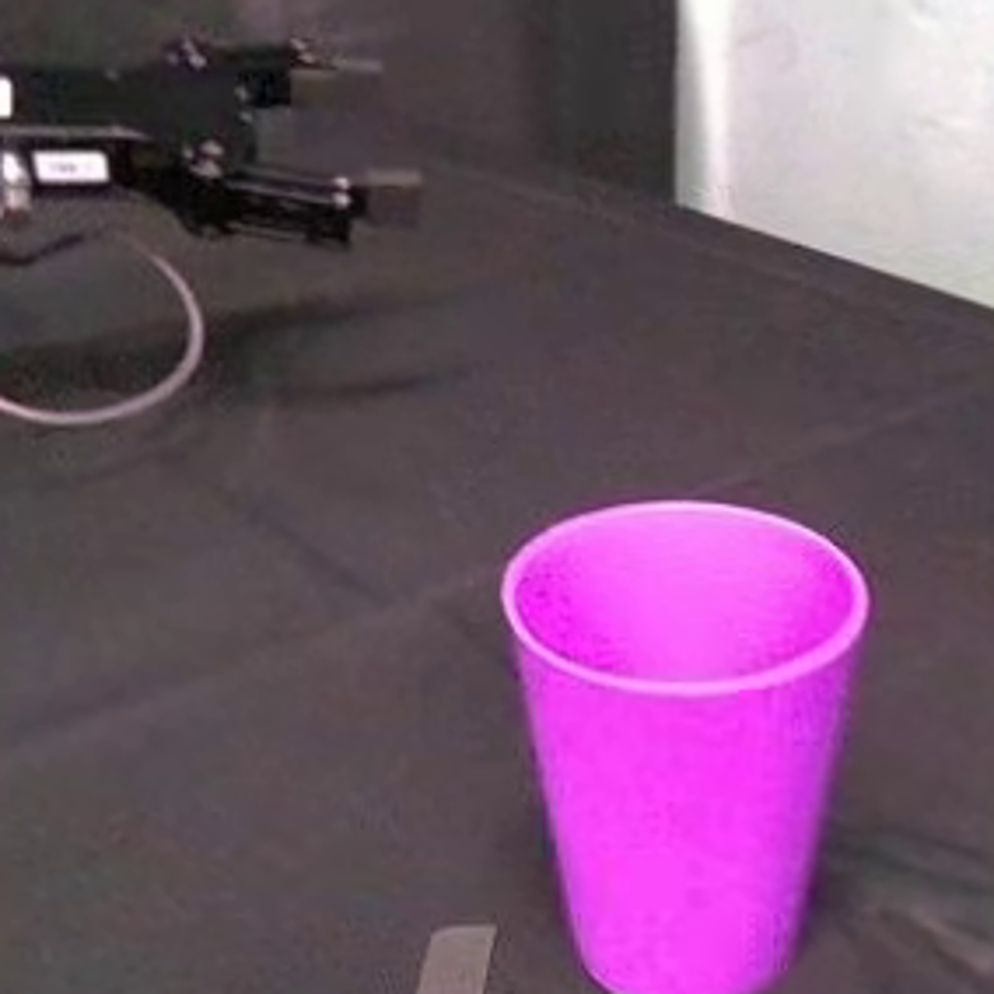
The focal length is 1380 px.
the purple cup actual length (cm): 9.5
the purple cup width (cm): 5.4
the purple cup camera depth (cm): 21.7
